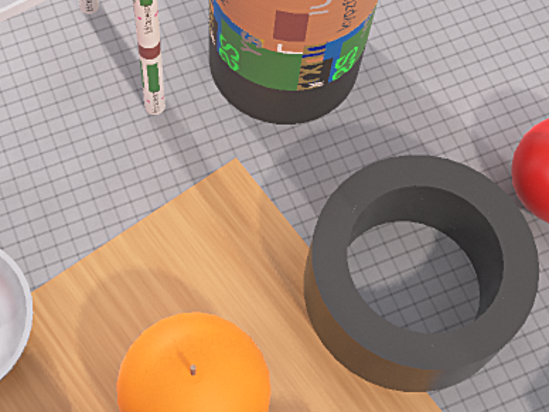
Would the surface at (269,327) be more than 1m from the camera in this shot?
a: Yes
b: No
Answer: b
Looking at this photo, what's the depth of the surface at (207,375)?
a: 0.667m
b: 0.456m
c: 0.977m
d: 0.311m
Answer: b
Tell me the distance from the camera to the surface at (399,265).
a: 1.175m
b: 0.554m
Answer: b
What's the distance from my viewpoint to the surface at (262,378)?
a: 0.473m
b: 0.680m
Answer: a
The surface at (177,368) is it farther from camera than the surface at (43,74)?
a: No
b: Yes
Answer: a
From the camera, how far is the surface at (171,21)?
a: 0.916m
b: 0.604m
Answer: b
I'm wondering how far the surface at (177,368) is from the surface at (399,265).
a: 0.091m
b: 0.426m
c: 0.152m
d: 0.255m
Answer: c
